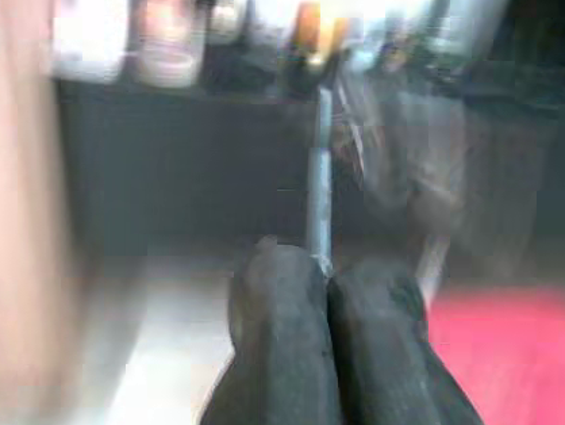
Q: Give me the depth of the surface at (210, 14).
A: 78.9 cm.
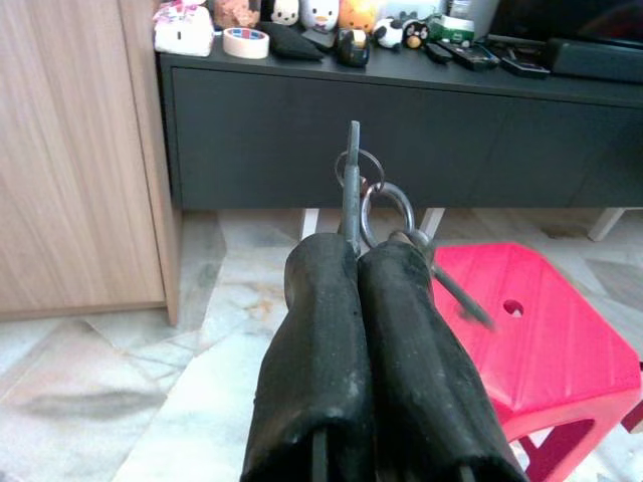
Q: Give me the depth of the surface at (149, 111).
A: 64.2 cm.
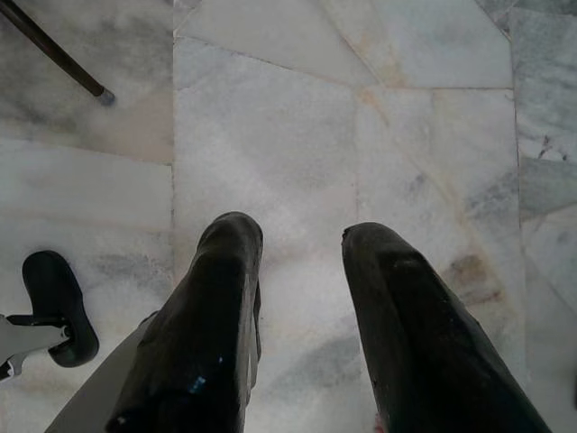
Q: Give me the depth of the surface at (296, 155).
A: 62.6 cm.
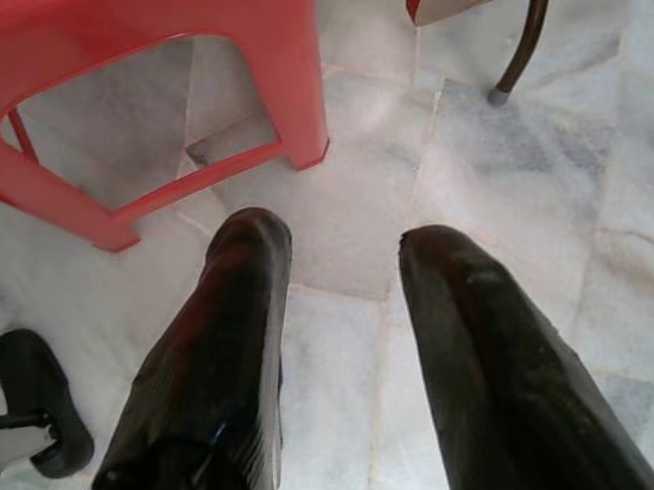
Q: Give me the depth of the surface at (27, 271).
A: 60.2 cm.
